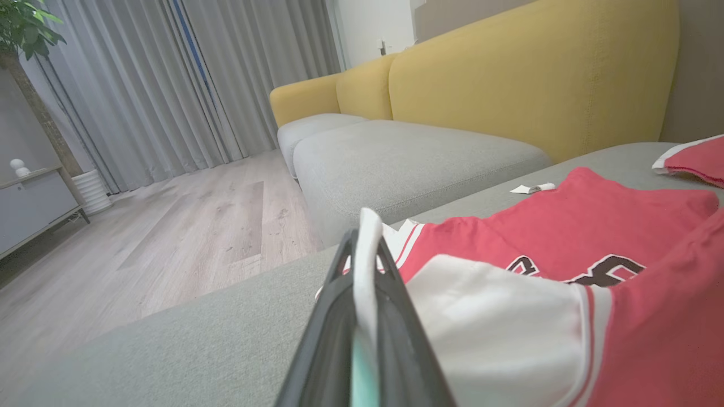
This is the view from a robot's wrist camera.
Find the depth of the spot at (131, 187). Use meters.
roughly 3.08 m
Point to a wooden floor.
(170, 226)
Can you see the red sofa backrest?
no
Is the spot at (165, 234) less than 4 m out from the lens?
yes
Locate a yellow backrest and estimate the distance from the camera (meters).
(538, 74), 0.67 m
